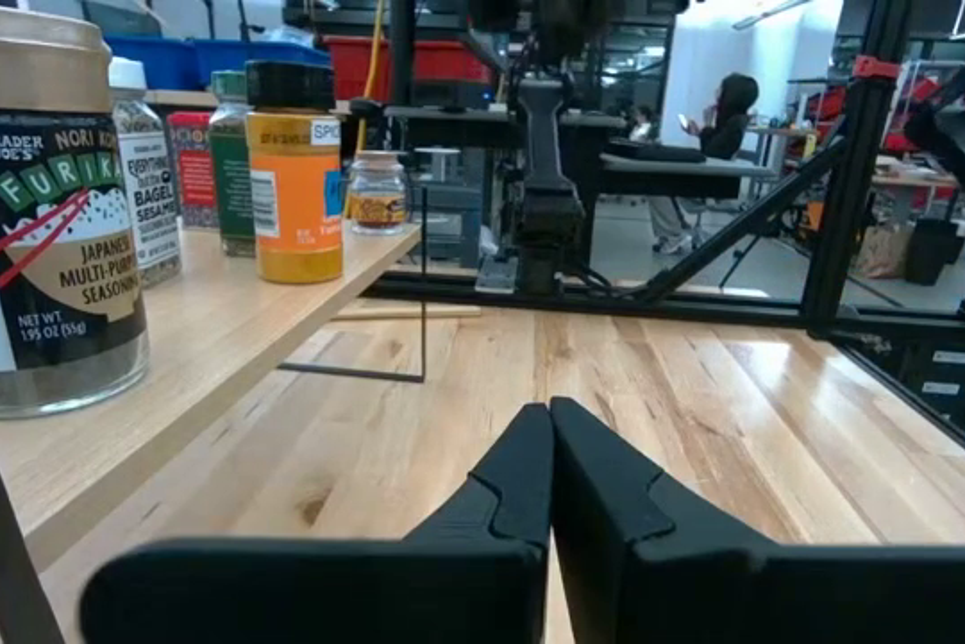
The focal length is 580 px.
Which would a lidar pulse from the camera bounce back from later: the green-lidded jar seen at (227, 122) or the small tan-lidded jar seen at (36, 346)? the green-lidded jar
Which would a tape measure from the camera show a smaller reading for, the small tan-lidded jar seen at (36, 346) or the green-lidded jar seen at (227, 122)? the small tan-lidded jar
If the arm jogs its gripper a bit to the left in the camera image, does that move it toward or away from the green-lidded jar seen at (227, 122)? toward
